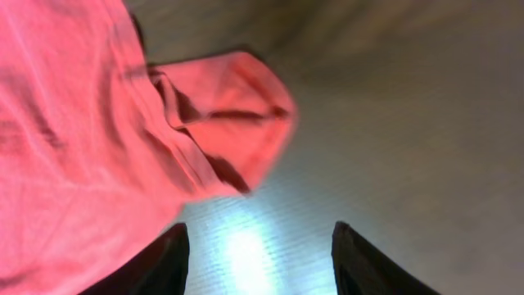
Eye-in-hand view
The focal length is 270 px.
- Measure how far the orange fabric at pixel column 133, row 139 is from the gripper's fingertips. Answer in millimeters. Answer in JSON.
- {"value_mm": 150}
